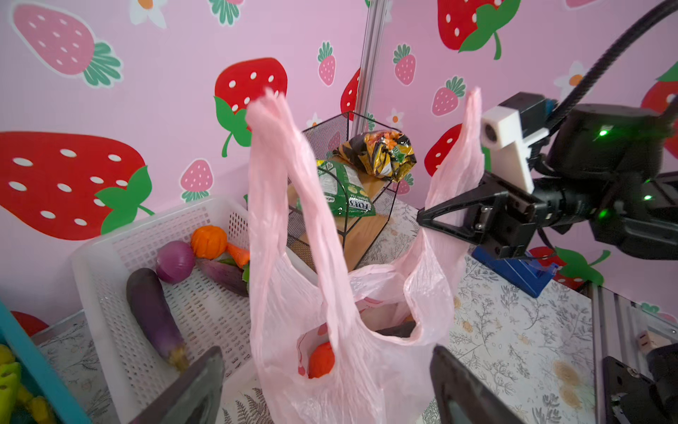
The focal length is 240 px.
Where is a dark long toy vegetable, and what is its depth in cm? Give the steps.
Pixel: (149, 306)
Edge pixels: (135, 270), (173, 366)
Size in the image = sqrt((173 - 135)^2 + (366 - 270)^2) = 103 px
Real size ≈ 17.8 cm
Depth = focal length * real size / size in the image = 240 * 17.8 / 103 = 41.5 cm
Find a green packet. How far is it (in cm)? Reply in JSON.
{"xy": [361, 208], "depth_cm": 40.3}
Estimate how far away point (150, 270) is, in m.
0.43
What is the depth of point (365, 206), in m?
0.40
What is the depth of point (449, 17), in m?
0.56
